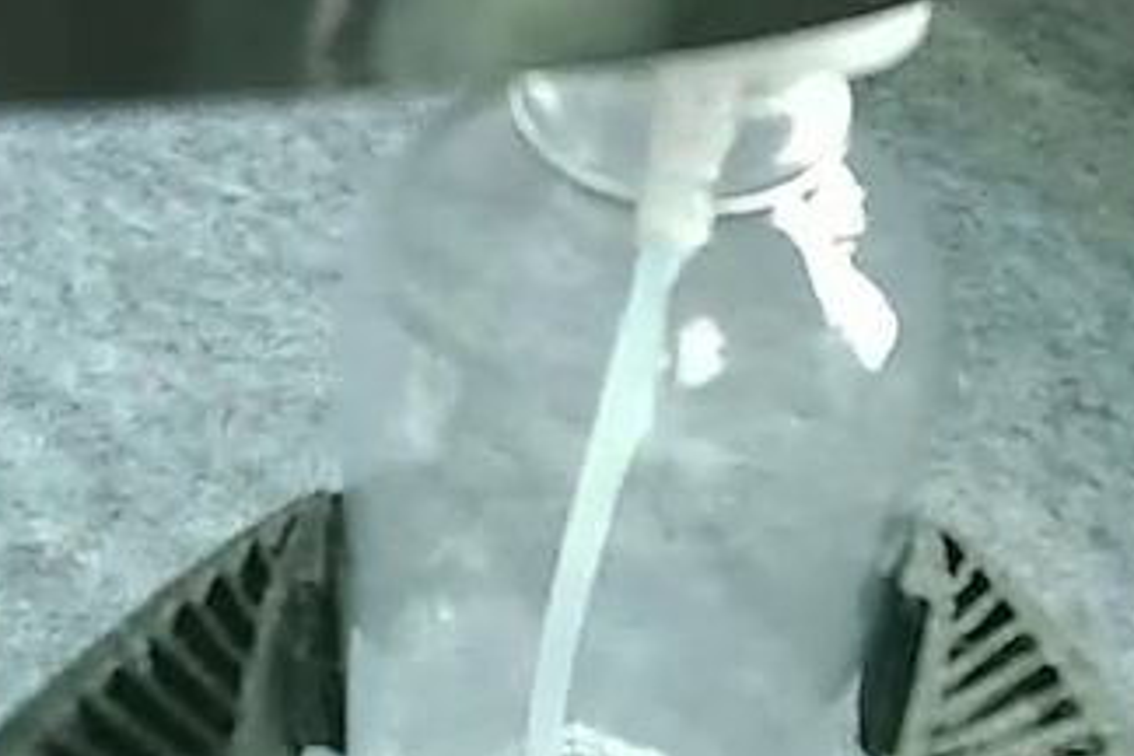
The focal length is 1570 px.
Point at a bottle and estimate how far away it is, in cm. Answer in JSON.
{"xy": [645, 320], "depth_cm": 9.9}
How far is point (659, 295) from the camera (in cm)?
9.8
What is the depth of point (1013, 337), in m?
0.309
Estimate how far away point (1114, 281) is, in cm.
32.7
